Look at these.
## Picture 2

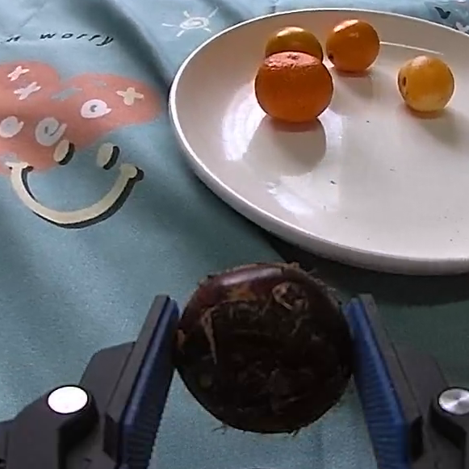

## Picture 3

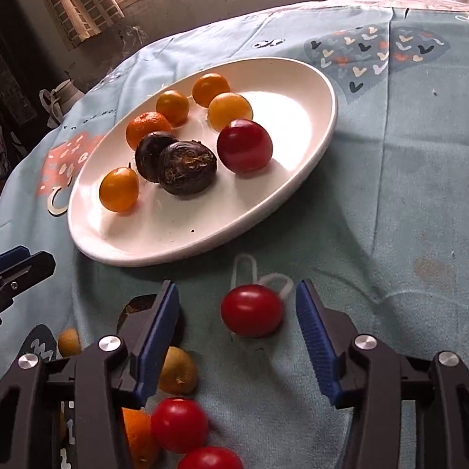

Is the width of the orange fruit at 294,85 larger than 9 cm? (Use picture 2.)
No
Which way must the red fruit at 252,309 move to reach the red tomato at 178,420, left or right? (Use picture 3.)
left
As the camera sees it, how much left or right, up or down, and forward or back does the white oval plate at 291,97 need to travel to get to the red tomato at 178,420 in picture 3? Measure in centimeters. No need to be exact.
left: 8, down: 20 and back: 14
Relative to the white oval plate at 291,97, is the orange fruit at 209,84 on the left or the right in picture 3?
left
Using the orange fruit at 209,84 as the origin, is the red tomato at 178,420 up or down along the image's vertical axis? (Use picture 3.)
down
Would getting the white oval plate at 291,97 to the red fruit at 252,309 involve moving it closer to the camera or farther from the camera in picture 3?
closer
